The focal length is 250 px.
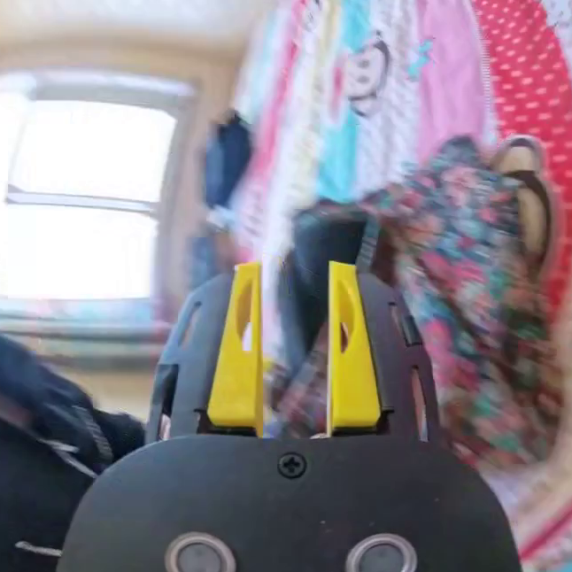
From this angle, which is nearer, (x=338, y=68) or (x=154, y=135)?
(x=338, y=68)

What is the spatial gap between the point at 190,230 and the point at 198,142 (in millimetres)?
596

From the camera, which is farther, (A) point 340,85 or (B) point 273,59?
(B) point 273,59

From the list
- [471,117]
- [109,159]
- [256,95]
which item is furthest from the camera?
[109,159]

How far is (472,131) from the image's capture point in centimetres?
19.4

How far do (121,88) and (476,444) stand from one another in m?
2.273

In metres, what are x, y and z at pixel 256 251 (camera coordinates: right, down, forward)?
(-0.086, -0.100, 0.707)

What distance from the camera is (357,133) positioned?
356 millimetres

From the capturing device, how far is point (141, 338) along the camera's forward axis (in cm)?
135.5

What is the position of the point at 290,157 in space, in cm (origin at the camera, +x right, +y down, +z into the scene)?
(1.0, -31.0, 55.0)

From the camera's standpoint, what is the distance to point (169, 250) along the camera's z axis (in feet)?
5.000

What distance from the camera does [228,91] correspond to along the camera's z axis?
1.364 metres

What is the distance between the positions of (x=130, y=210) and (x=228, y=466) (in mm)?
1874

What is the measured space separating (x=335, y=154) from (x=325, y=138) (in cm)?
5.8

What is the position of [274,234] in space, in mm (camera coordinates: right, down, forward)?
(-28, -128, 608)

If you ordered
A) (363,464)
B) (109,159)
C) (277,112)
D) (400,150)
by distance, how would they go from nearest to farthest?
1. (363,464)
2. (400,150)
3. (277,112)
4. (109,159)

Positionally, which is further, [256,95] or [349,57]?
[256,95]

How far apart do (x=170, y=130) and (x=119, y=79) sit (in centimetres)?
55.3

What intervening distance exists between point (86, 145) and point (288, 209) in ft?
5.782

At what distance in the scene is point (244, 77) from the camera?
1023mm

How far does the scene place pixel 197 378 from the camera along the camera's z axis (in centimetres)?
6.9

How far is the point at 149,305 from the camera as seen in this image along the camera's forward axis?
4.944ft

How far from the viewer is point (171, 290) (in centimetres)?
157.7
